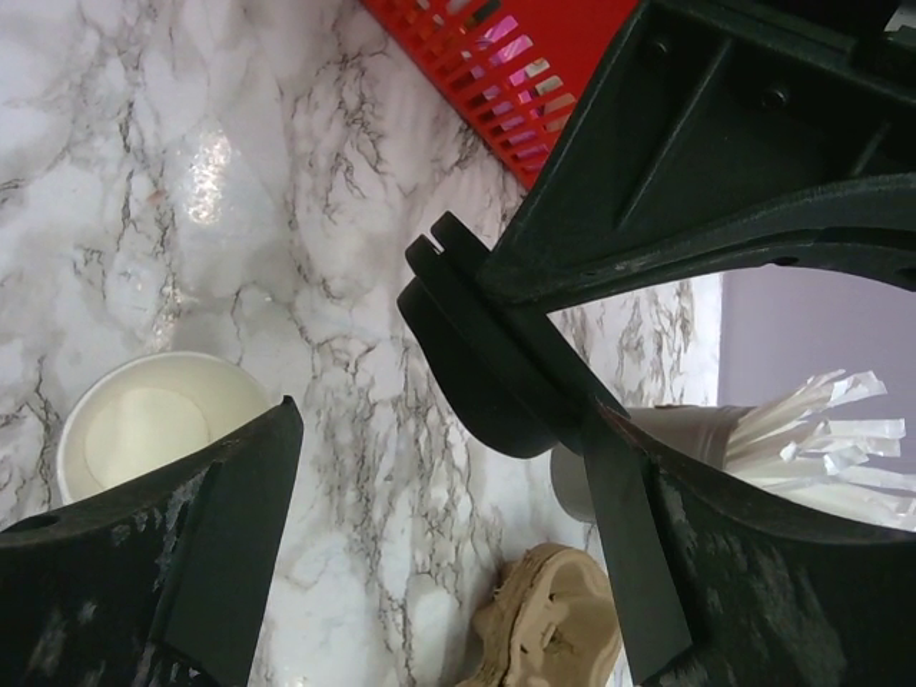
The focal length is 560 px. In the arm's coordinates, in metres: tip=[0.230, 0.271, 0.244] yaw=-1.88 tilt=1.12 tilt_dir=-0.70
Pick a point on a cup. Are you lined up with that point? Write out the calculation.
Cup: at (163, 407)
Spot straight below the gripper: (209, 418)
Offset right in the image ≈ -0.024 m
Offset up in the image ≈ 0.007 m
Image right, in the arm's axes = (cos(yaw), sin(yaw)) = (cos(-1.88), sin(-1.88)) = (-0.304, -0.953)
Image up, in the arm's axes = (-sin(yaw), cos(yaw)) = (0.953, -0.304)
Move = offset right * image right + offset up * image up = -0.024 * (-0.304, -0.953) + 0.007 * (0.953, -0.304) = (0.014, 0.021) m
New position = tip + move = (0.230, 0.271) + (0.014, 0.021) = (0.244, 0.292) m
Length of the move = sqrt(0.014^2 + 0.021^2) = 0.025 m
Lined up (within 0.02 m)? 0.025 >= 0.02, so no
